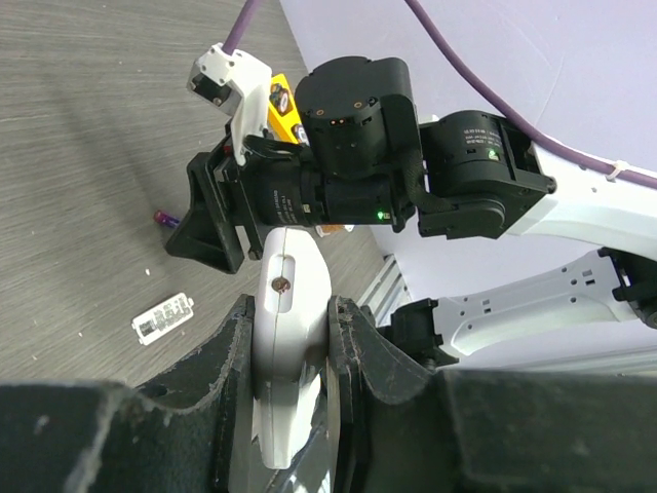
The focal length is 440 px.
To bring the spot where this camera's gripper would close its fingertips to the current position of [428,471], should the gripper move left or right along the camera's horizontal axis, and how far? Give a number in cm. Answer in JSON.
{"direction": "right", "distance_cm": 2.1}

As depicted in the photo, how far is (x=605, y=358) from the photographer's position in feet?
2.612

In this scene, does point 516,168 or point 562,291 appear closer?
point 516,168

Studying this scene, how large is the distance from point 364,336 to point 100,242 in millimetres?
305

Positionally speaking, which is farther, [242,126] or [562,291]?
[562,291]

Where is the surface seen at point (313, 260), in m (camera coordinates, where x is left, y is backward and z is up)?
(0.005, -0.129, -0.004)

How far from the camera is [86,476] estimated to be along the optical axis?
0.033 meters

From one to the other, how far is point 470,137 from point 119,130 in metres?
0.297

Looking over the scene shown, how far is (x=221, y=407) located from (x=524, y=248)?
82.4 centimetres

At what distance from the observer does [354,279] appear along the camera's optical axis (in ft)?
2.378

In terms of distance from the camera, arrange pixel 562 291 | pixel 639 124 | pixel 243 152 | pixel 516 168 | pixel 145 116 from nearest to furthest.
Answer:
pixel 516 168 < pixel 243 152 < pixel 145 116 < pixel 562 291 < pixel 639 124

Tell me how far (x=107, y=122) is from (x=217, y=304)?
0.195m

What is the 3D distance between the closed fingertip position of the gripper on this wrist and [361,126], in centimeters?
13.8

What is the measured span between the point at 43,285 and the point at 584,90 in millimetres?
761

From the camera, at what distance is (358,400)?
74 millimetres

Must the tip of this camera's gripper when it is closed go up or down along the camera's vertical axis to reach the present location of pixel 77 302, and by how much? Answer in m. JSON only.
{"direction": "down", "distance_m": 0.022}

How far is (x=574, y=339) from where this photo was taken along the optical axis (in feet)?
2.648

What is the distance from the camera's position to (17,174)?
298mm

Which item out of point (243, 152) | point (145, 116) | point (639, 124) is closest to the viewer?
point (243, 152)

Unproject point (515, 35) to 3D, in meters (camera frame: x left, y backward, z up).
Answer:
(-0.292, -0.703, 0.329)

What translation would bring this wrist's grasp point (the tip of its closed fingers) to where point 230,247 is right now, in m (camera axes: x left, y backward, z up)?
(0.067, -0.199, 0.018)

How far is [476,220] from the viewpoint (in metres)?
0.293

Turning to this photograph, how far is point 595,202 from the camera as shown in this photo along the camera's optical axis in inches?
12.27

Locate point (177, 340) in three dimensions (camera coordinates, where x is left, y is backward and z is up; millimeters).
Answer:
(132, -379, -82)

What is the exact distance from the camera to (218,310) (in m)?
0.434

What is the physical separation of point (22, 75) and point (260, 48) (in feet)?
1.318
